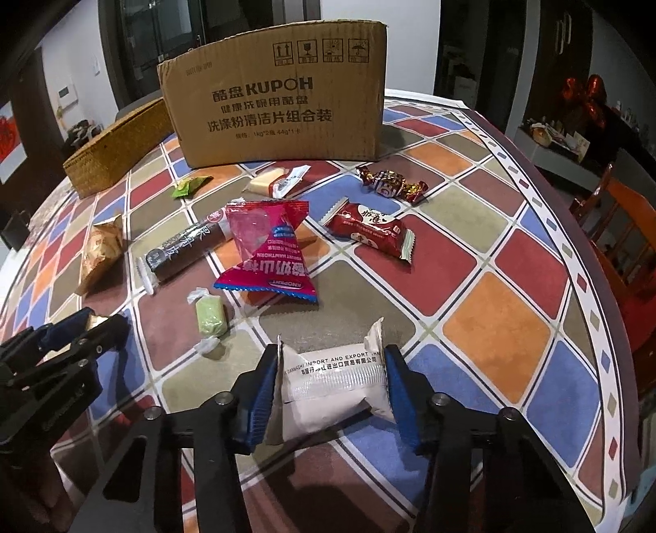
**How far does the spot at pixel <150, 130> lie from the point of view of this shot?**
13 in

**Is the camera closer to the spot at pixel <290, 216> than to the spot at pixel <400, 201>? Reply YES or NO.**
YES

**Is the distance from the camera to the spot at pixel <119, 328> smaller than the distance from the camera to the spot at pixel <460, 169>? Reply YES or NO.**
YES

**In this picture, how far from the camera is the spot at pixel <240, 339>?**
5 in

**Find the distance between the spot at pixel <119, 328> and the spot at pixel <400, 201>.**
9 in

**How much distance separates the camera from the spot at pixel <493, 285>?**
6 in

